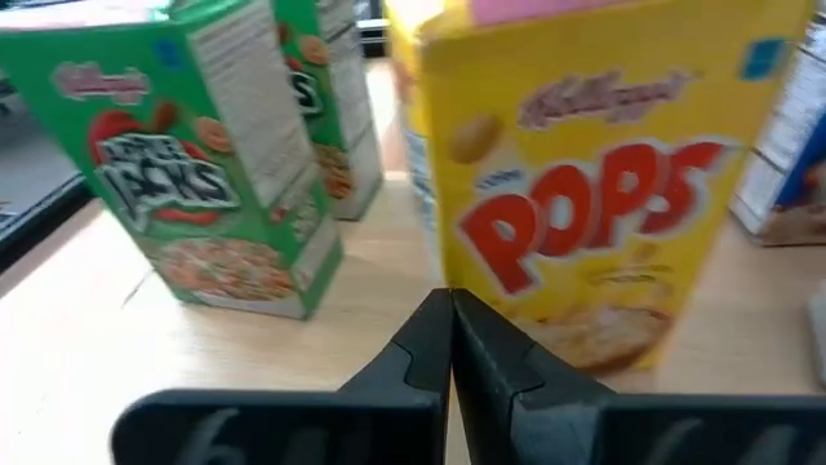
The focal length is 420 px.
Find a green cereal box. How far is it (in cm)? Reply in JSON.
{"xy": [156, 89], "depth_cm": 12.0}
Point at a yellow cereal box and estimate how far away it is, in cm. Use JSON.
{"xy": [586, 110], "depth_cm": 7.5}
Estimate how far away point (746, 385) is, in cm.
13.9
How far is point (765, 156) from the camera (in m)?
0.172
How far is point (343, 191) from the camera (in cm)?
21.9
